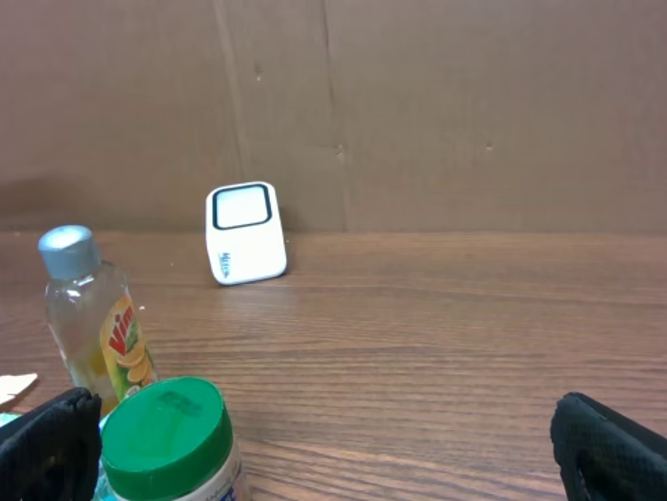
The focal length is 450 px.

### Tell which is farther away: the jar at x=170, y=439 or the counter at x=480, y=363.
The counter.

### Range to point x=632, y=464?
Around 0.070 m.

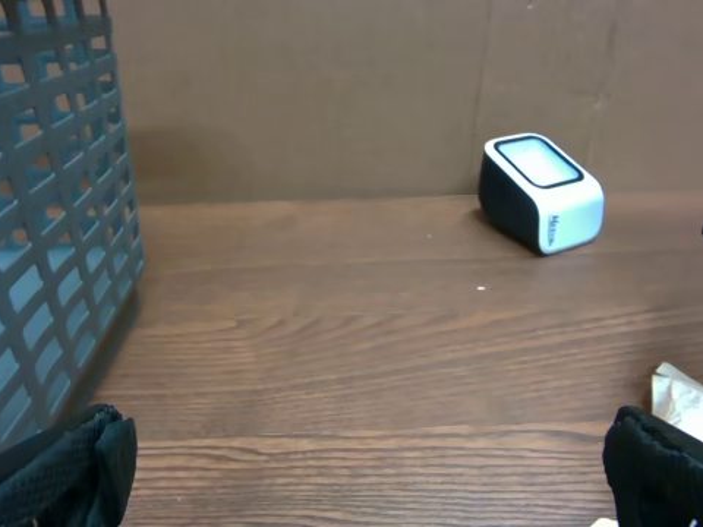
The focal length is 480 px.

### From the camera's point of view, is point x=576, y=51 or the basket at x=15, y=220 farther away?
Point x=576, y=51.

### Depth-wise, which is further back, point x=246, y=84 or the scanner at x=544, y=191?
Point x=246, y=84.

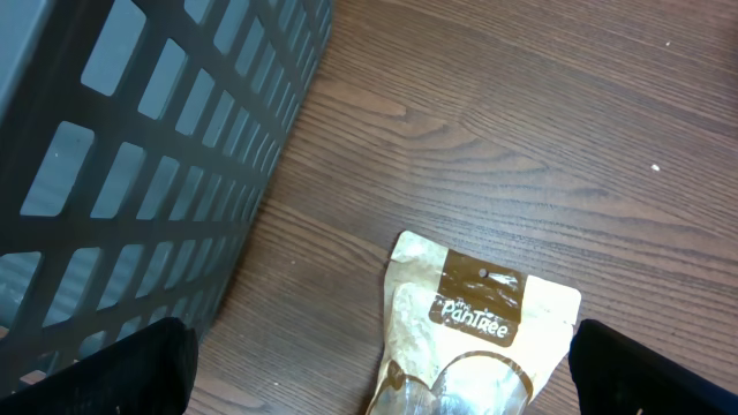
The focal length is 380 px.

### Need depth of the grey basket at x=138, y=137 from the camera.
Around 0.125 m.

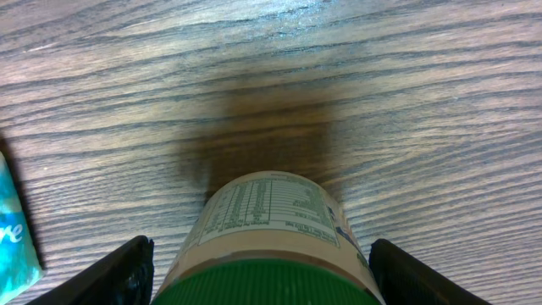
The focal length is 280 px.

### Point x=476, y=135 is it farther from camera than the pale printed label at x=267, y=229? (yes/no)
Yes.

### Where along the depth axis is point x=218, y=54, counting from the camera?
Around 0.108 m.

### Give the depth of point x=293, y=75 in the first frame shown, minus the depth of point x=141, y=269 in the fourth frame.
0.495 m.

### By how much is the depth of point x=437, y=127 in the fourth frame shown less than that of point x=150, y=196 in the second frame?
0.517 m.

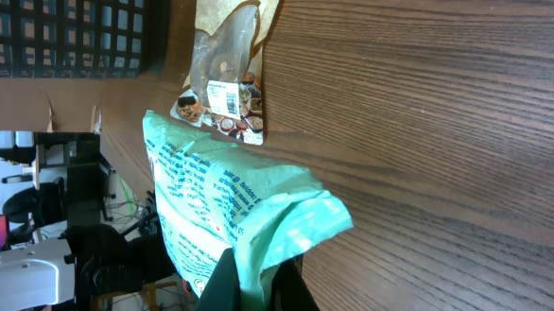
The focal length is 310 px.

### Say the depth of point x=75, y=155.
Around 3.809 m.

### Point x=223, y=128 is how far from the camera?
Around 0.361 m.

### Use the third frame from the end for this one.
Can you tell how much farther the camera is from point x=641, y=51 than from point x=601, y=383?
Around 0.254 m.

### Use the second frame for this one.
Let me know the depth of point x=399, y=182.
Around 0.616 m.

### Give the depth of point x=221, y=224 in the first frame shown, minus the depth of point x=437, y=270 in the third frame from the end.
0.228 m.

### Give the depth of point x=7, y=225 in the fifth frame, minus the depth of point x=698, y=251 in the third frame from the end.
2.094 m.

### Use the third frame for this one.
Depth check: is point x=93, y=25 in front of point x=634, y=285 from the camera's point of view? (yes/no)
Yes.

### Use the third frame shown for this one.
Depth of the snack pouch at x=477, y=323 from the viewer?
Around 0.300 m.

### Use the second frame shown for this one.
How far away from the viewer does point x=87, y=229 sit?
Around 0.300 m.

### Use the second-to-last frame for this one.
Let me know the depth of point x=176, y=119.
Around 0.115 m.

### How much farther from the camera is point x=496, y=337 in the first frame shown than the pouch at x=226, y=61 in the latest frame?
0.064 m.

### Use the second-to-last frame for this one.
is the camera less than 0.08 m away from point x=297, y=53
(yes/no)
No.

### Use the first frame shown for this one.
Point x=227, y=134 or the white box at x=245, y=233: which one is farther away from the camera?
Point x=227, y=134.

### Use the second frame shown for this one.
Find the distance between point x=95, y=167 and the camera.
Around 0.312 m.

